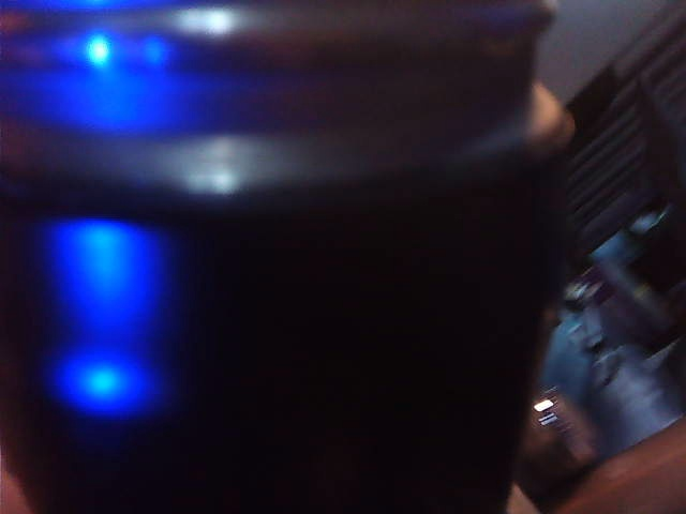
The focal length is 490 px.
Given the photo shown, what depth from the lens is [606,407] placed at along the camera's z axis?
1.295 feet

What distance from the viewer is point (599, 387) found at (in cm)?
40.1

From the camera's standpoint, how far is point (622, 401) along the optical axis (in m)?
0.397

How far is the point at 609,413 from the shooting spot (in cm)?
39.1

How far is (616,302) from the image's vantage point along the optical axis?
0.639 meters

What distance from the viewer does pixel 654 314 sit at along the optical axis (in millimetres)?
620

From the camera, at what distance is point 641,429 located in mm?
383

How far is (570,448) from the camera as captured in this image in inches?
12.86
